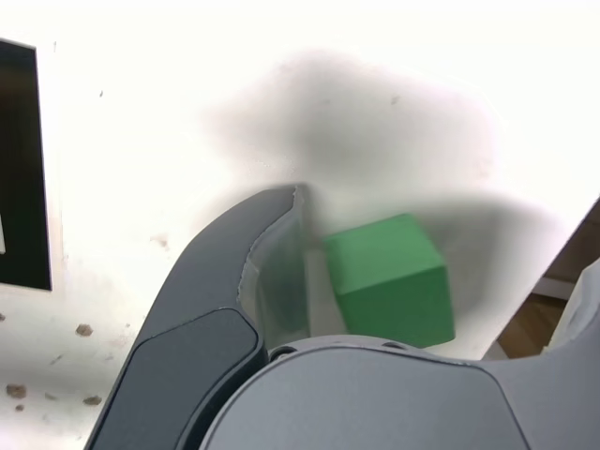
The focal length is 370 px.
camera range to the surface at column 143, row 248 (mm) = 161
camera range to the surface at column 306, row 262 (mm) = 168
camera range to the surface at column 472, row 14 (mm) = 124
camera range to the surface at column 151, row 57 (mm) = 125
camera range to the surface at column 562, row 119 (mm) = 143
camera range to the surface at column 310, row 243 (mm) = 164
